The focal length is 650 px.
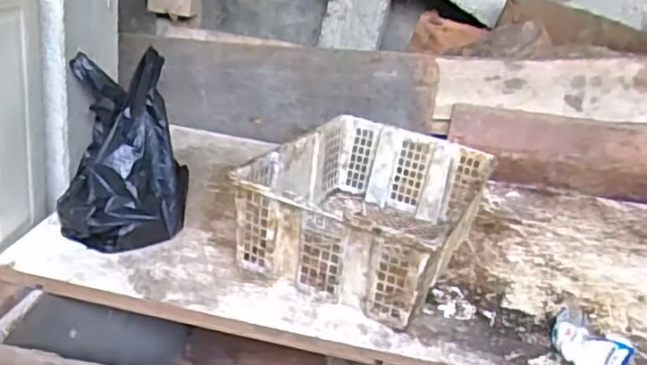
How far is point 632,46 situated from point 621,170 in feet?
3.48

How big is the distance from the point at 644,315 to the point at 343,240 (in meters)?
0.55

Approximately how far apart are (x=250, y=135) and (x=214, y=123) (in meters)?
0.10

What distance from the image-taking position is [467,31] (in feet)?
8.40

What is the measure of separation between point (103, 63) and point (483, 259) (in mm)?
804

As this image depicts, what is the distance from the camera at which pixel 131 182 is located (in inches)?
40.44

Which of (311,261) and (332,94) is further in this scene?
(332,94)

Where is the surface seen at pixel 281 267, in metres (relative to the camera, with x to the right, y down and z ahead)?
(-0.065, 0.134, 1.024)

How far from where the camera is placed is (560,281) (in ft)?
3.84

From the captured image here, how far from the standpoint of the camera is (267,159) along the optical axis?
107.9cm

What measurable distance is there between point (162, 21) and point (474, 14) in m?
1.39

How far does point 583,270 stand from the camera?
4.031 feet

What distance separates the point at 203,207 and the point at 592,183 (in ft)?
3.12

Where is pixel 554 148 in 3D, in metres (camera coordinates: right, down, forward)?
(0.559, -0.083, 1.574)

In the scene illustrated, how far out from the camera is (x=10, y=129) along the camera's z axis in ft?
3.21

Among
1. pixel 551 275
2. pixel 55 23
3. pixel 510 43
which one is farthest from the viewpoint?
pixel 510 43

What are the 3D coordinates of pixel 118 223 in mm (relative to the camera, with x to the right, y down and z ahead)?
(-321, 64, 1017)

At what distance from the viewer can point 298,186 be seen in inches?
48.02

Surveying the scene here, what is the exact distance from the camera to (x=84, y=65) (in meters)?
1.09

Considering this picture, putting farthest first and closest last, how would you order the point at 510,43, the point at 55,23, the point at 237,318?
the point at 510,43 → the point at 55,23 → the point at 237,318

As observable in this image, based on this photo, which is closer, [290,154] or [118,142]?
[118,142]

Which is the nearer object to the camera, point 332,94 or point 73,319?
point 73,319

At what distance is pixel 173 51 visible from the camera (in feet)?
5.12
